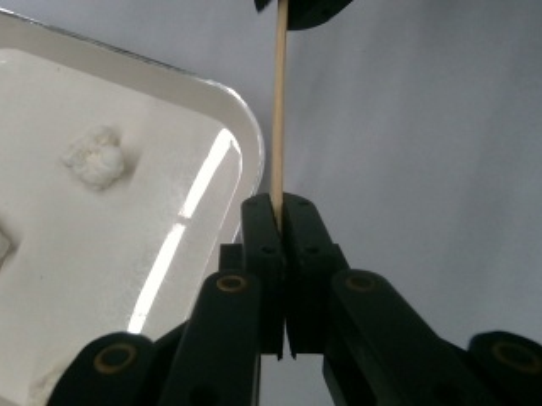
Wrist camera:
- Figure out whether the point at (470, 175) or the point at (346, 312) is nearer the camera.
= point at (346, 312)
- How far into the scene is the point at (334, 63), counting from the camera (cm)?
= 15.5
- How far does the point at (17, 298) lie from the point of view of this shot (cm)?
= 13.9
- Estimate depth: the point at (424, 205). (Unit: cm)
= 14.8
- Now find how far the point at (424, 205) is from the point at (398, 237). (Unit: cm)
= 1.6
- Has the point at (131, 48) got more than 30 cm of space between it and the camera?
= Nope
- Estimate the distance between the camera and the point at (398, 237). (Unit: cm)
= 14.7
